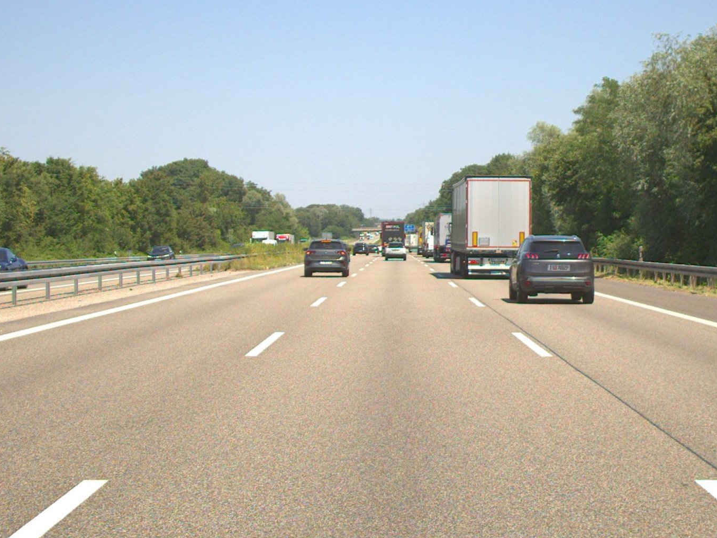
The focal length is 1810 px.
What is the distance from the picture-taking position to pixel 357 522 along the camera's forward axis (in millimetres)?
9746

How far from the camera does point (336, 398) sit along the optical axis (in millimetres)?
17057

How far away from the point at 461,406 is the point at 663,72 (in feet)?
192

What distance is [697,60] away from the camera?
72.1 metres

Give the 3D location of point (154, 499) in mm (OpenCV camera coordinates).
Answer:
(-1173, 1319, 10505)

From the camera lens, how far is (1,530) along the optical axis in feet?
30.8

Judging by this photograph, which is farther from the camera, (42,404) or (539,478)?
(42,404)

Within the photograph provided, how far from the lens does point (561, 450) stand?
13.0m

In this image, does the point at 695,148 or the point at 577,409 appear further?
the point at 695,148

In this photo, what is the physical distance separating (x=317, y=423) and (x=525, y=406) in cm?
244

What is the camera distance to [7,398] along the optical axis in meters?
16.9

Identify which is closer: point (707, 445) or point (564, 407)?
point (707, 445)

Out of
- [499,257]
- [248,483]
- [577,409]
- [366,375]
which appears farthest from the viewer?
[499,257]

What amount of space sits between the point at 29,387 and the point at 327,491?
769 cm

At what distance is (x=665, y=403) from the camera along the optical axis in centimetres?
1672

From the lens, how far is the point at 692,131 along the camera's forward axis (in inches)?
2805

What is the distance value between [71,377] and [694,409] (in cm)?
682

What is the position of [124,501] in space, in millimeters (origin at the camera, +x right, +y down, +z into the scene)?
(-1343, 1320, 10446)

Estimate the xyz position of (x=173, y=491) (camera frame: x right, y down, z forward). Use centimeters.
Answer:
(-111, 132, 1094)

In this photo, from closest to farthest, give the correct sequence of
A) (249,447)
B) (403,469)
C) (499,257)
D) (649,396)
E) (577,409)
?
1. (403,469)
2. (249,447)
3. (577,409)
4. (649,396)
5. (499,257)

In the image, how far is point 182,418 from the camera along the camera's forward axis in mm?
15105

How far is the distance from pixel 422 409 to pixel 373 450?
308cm

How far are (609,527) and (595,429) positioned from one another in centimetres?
485
